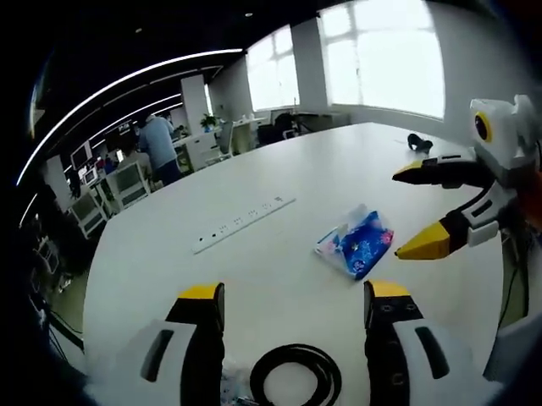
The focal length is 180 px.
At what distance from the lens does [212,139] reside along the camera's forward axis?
2654 mm

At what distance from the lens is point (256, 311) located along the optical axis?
0.231m

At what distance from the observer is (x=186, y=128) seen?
455.9cm

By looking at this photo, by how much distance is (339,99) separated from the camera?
2.262 meters

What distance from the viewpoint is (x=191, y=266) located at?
1.032 ft

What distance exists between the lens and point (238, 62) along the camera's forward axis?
11.316 ft

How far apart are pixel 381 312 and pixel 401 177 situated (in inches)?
7.42

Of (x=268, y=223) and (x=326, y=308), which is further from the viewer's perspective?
(x=268, y=223)

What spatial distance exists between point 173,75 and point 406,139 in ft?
17.690

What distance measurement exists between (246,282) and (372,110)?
246.3 cm

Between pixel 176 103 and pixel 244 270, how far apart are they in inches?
254.64

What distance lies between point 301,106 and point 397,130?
6.706 feet

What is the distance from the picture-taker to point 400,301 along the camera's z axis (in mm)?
72

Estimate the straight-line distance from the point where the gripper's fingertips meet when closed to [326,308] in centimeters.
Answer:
14.8

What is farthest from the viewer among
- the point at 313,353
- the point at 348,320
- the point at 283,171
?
the point at 283,171

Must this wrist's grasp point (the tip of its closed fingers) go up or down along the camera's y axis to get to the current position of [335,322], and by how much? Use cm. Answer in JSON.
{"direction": "down", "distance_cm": 10.5}

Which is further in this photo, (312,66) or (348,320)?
(312,66)

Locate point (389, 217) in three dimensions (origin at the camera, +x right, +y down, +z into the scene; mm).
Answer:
(232, 22, 363)

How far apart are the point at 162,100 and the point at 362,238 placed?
6.642 metres

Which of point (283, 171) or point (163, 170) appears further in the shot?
point (163, 170)

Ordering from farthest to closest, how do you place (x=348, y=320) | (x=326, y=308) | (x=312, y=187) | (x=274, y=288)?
1. (x=312, y=187)
2. (x=274, y=288)
3. (x=326, y=308)
4. (x=348, y=320)

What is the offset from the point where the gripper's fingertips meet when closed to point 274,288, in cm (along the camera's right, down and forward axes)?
(-1.9, 7.7, 14.0)

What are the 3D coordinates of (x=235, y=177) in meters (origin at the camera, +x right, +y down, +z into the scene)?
(-0.209, -0.122, 0.675)

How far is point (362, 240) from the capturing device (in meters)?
0.305

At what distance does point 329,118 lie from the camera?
214.6 cm

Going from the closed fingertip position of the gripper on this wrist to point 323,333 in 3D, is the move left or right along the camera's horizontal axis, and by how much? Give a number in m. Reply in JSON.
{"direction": "right", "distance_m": 0.048}

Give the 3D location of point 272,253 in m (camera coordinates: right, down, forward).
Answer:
(-0.030, 0.085, 0.329)
